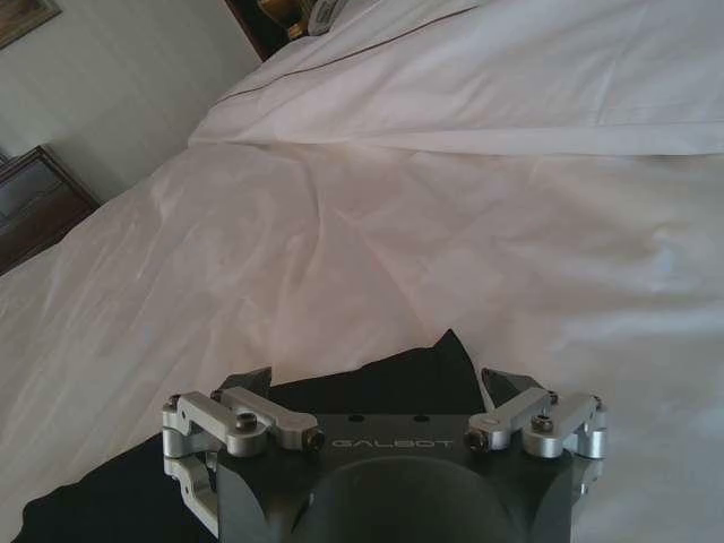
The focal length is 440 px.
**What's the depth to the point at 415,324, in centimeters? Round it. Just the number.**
30

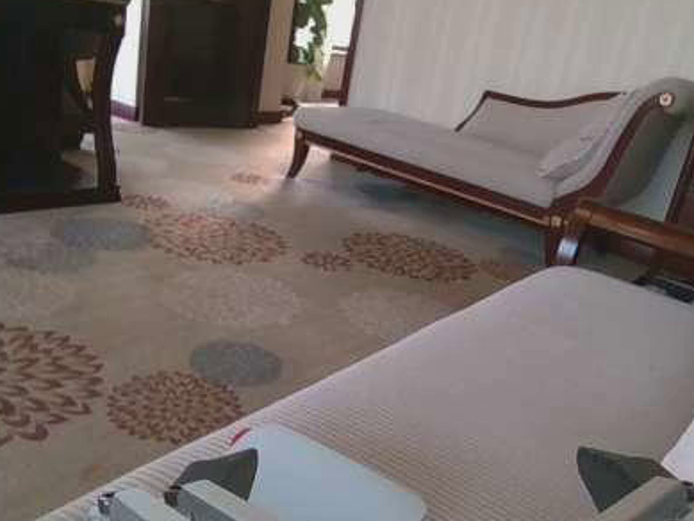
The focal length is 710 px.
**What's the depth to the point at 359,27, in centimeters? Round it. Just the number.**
418

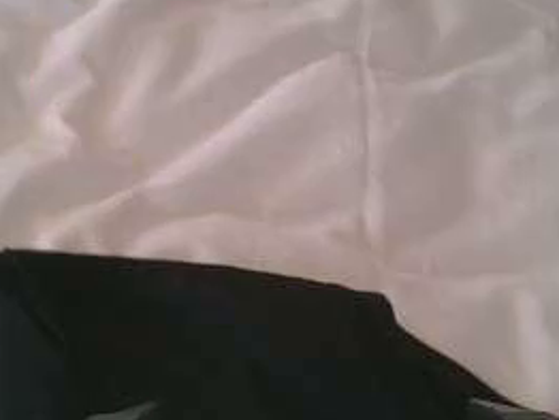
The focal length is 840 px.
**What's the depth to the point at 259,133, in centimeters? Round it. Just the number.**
51

